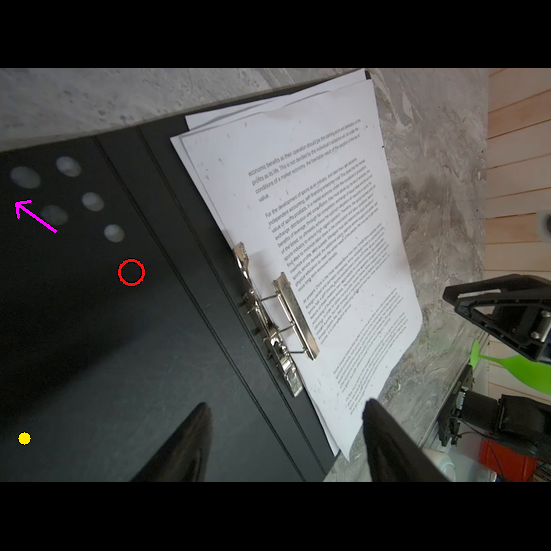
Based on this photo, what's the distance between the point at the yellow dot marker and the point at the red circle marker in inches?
Roughly 3.0 inches in a straight line.
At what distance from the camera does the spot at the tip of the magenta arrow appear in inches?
Roughly 3.9 inches.
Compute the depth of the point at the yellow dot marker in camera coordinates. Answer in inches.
It's 4.0 inches away.
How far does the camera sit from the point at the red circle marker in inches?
Roughly 4.8 inches.
